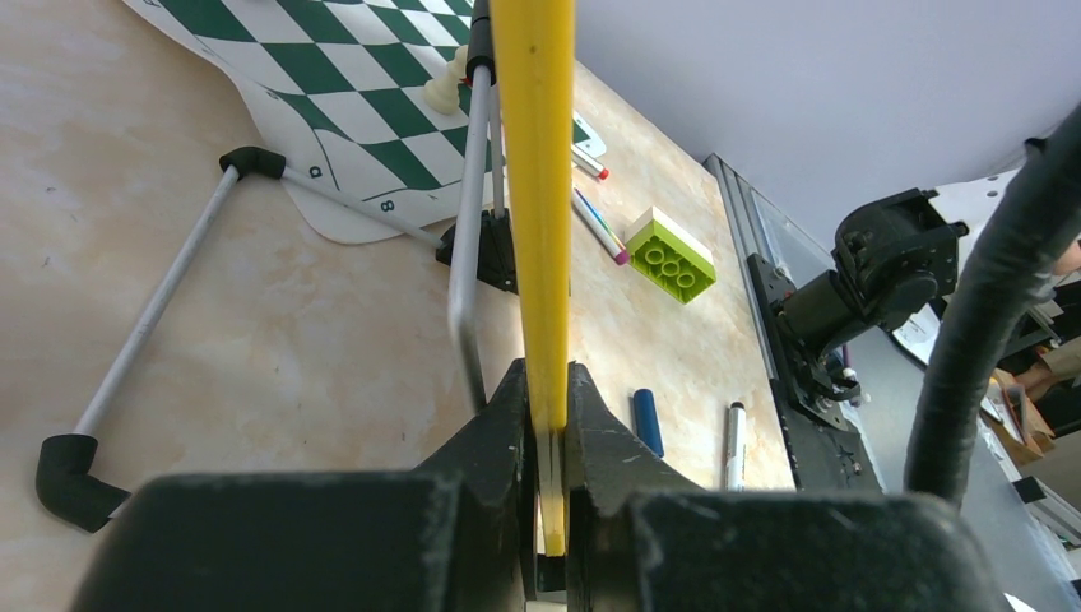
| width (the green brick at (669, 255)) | 4 cm |
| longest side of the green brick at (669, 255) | 7 cm |
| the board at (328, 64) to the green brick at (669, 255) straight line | 25 cm |
